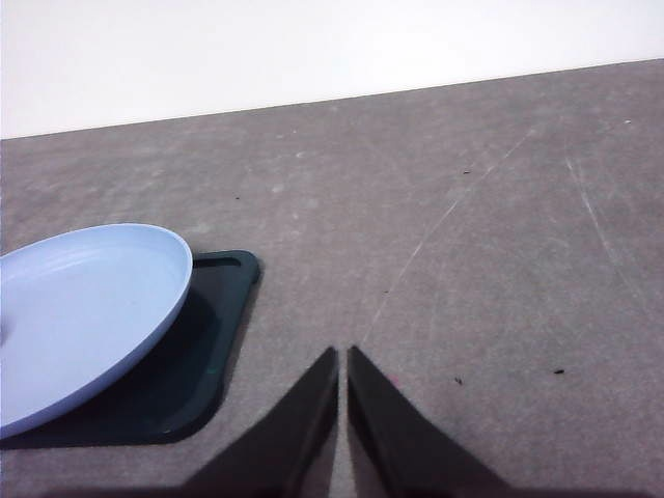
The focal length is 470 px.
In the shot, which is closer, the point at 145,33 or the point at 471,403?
the point at 471,403

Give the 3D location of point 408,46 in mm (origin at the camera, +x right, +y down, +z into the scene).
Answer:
(93, -280, 654)

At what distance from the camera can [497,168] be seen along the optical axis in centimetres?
45.2

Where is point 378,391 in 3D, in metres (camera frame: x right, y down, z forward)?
(0.008, 0.029, 0.096)

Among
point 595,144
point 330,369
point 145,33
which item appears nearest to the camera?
point 330,369

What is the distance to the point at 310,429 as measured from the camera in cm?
8.0

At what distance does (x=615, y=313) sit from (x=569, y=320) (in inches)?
1.08

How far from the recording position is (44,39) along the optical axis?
0.647 metres

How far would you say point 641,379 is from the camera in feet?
0.788

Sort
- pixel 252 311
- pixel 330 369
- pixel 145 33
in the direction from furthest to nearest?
pixel 145 33
pixel 252 311
pixel 330 369

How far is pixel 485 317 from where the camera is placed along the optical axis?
0.949ft

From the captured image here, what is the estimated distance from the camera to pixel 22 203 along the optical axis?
518 millimetres

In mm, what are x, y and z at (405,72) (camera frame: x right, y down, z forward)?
(92, -252, 674)

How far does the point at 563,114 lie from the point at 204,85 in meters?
0.483

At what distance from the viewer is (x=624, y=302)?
28.6cm

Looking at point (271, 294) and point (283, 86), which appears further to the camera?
point (283, 86)

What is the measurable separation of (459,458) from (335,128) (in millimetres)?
556

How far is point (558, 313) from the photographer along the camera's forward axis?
0.284 metres

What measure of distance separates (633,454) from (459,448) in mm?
182

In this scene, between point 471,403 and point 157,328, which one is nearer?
point 471,403

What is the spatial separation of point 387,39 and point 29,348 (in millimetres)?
560

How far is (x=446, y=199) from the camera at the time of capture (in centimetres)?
41.4

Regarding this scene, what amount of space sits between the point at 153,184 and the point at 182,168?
42mm
